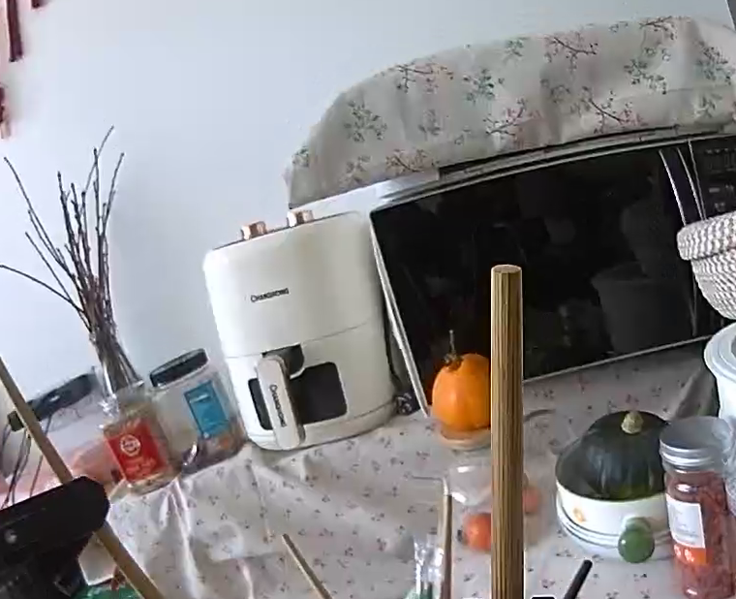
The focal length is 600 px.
Q1. How far does the point at x=166, y=581 lie from the point of view of this shot?
[A] 58 centimetres [B] 40 centimetres [C] 83 centimetres
A1. C

Q2. Estimate the true distance between the point at x=553, y=116 and the point at x=490, y=260.
[A] 9 centimetres [B] 4 centimetres [C] 18 centimetres
A2. C

Q3. From where the camera is, is the point at x=673, y=335 the more distant one compared to the point at x=48, y=492?
[A] Yes [B] No
A3. A

Q4. Is the point at x=183, y=366 nearer to the camera than the point at x=553, y=116, or the other way round?
[A] the point at x=183, y=366 [B] the point at x=553, y=116
A4. B

Q5. please estimate depth for the point at x=490, y=260
[A] 66 centimetres [B] 32 centimetres [C] 137 centimetres
A5. A

Q6. Guess how far the point at x=76, y=195 is from the lens.
[A] 103 centimetres [B] 195 centimetres [C] 55 centimetres
A6. A

Q7. Find the distance between the point at x=183, y=366 and the point at x=76, y=195.
[A] 46 centimetres [B] 75 centimetres [C] 28 centimetres [D] 17 centimetres
A7. A

